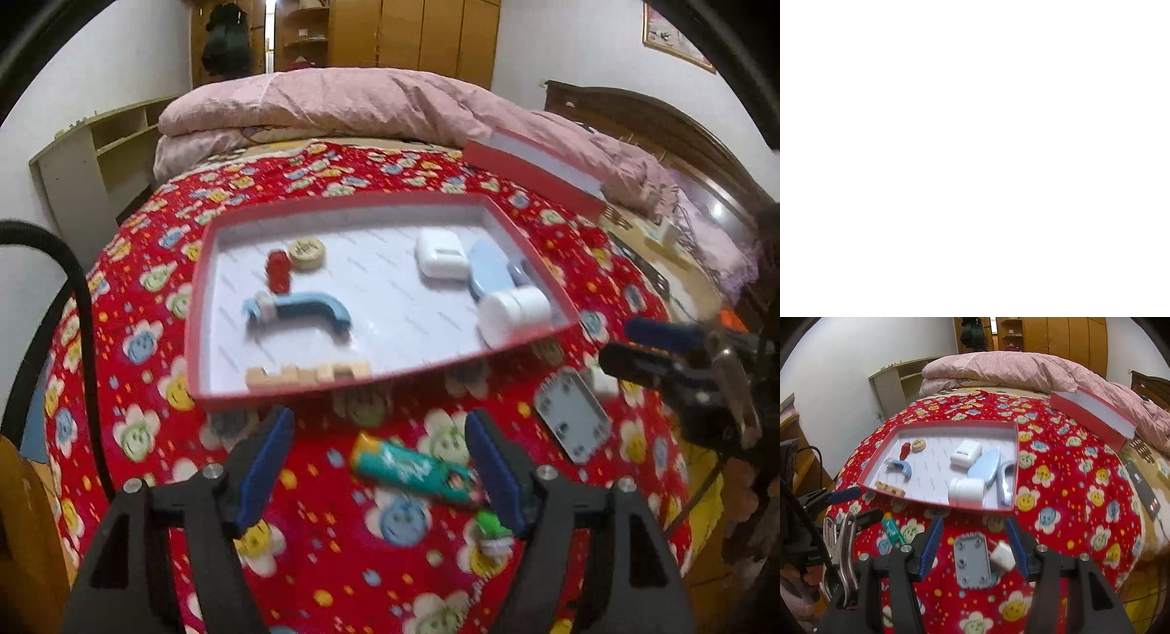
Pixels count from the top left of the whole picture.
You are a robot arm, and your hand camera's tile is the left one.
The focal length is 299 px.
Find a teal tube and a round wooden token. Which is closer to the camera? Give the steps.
Teal tube: at (414, 476), depth ≈ 14.9 cm
Round wooden token: at (306, 253), depth ≈ 22.8 cm
Comparison: 14.9 < 22.8
Answer: teal tube
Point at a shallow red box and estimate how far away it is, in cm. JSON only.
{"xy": [195, 313], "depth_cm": 17.1}
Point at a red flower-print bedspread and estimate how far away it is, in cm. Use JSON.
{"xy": [162, 273], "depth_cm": 22.2}
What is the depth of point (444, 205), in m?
0.284
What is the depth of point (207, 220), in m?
0.284
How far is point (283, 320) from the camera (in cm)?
20.4
